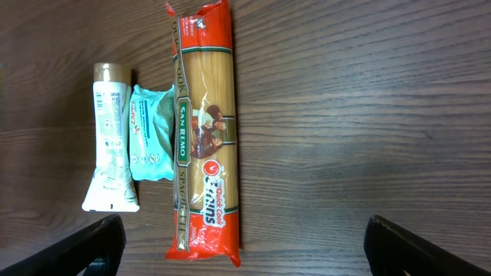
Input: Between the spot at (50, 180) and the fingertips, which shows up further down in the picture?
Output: the fingertips
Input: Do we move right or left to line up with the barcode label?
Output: left
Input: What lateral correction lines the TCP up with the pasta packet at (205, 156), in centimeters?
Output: 4.3 cm left
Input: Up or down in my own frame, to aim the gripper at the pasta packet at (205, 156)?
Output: down
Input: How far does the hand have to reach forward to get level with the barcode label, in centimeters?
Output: 25.6 cm
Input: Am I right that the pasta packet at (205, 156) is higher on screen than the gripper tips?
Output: yes
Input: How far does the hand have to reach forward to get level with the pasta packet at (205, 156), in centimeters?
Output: 17.1 cm
